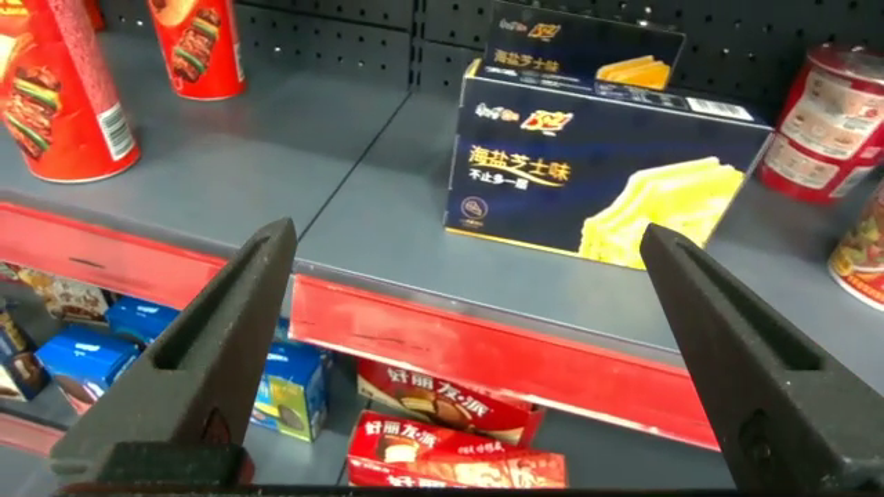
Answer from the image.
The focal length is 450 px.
For the navy cracker box at <594, 159>, the width is 11.2 cm.
Along its longest axis, the navy cracker box at <594, 159> measures 17.0 cm.
The red can at <62, 111> has a depth from the camera of 28.0 cm.
